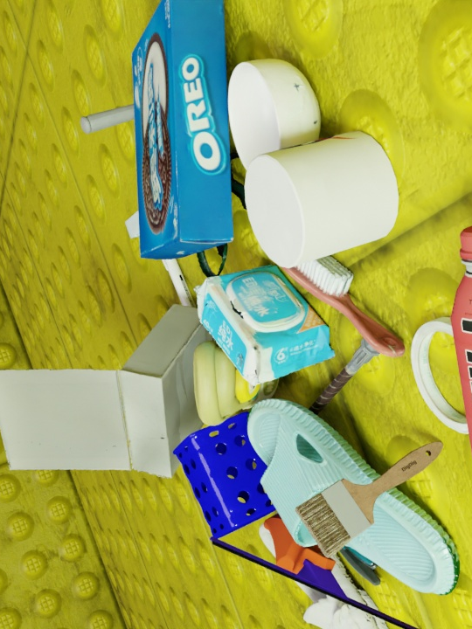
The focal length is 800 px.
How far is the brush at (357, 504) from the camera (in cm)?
65.4
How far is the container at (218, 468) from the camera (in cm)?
92.2
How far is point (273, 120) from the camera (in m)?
0.674
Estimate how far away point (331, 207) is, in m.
0.616
